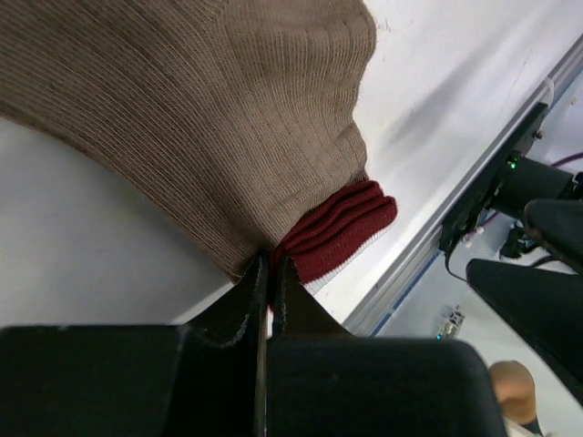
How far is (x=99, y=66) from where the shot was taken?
2.86 inches

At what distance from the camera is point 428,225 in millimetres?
319

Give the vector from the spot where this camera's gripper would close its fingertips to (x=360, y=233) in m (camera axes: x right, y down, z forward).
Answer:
(0.037, -0.012, 0.009)

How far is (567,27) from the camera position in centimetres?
34.0

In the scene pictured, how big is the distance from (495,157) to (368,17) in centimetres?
30.3

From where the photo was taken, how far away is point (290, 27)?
0.099 meters

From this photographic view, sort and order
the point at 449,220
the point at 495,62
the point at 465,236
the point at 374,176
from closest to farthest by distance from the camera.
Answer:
the point at 374,176, the point at 495,62, the point at 449,220, the point at 465,236

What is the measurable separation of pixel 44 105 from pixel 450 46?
0.620 ft

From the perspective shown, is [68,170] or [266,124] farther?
[266,124]

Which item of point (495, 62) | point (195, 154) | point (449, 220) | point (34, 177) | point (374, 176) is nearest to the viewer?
point (34, 177)

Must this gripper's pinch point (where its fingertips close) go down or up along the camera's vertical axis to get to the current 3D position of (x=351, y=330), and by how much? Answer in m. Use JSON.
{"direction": "down", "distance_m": 0.073}

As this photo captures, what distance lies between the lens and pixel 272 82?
0.348ft

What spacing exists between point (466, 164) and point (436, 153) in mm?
89

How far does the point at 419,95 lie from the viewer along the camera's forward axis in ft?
0.613

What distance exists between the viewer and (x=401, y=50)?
15.4cm

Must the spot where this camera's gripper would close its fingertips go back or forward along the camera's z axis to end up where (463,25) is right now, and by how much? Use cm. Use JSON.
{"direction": "forward", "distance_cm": 3.5}

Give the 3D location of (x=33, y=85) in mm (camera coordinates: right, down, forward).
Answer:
(-49, -26, 67)

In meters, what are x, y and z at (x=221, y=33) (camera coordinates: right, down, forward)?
(-0.017, -0.046, 0.086)

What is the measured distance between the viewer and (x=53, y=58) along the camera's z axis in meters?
0.067

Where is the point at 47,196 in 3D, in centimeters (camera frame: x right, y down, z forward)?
(-5.5, -0.6, 8.0)

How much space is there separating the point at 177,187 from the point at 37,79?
0.039 metres

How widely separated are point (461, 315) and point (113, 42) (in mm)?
858

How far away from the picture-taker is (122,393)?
3.0 centimetres

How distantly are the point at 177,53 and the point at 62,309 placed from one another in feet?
0.242

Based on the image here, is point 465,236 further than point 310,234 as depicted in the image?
Yes

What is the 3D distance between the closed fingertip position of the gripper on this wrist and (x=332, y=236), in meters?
0.027

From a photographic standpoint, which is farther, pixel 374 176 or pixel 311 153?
pixel 374 176
